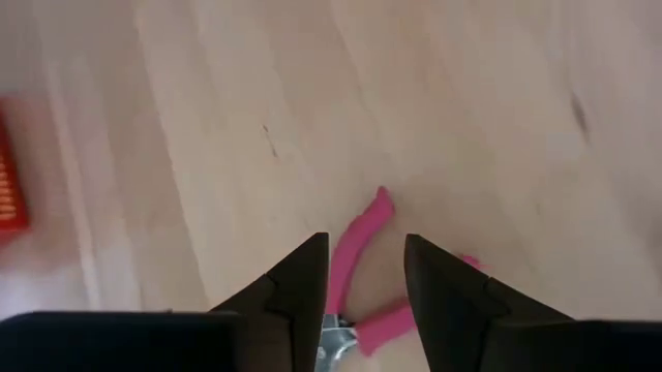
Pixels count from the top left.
<question>Out of the spot at [156, 80] and the pink pliers at [360, 248], which is closer in?</question>
<answer>the pink pliers at [360, 248]</answer>
<question>12 centimeters — is the spot at [546, 246] closer than that to the camera? Write 1 for yes and 0 for no.</question>
<answer>0</answer>
<question>Which is more close to camera, the spot at [532, 234] or the spot at [190, 105]?</question>
<answer>the spot at [532, 234]</answer>
<question>Is the camera closer to the spot at [472, 49] than to the spot at [146, 102]? Write 1 for yes and 0 for no.</question>
<answer>1</answer>
<question>Looking at this photo, what's the depth of the spot at [306, 181]?</question>
<answer>20.9 centimeters</answer>
<question>what is distance between the pink pliers at [360, 248] and the spot at [546, 246]</question>
<answer>9.6 centimeters</answer>
